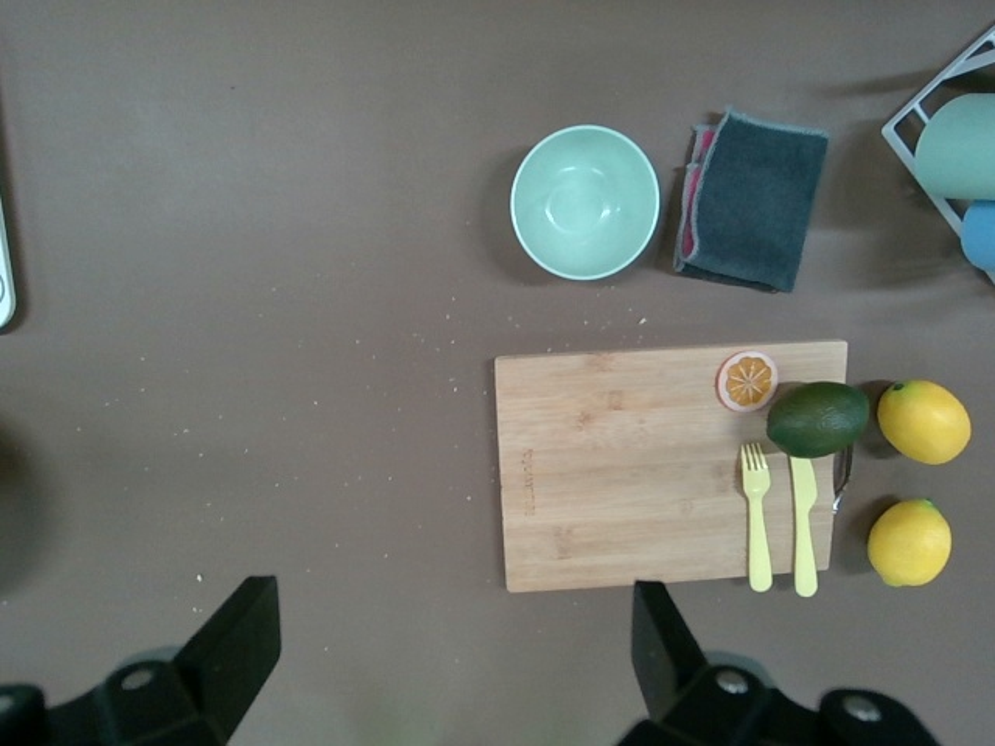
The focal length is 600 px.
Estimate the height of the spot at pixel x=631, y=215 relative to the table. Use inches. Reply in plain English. Its height is 1.4 inches.
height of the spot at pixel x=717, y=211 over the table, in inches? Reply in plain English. Its height is 1.0 inches.
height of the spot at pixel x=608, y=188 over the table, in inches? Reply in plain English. Its height is 0.9 inches.
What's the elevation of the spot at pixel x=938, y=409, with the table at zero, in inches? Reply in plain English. Its height is 2.1 inches.
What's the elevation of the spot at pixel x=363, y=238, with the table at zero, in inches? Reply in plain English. Its height is 0.0 inches.
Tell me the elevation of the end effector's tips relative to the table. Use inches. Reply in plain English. I'd estimate 16.0 inches.
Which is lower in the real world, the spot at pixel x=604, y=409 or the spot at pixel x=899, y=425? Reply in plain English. The spot at pixel x=604, y=409 is lower.
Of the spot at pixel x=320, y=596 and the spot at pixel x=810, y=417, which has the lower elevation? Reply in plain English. It's the spot at pixel x=320, y=596.
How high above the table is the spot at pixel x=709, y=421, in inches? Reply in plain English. Its height is 0.6 inches.
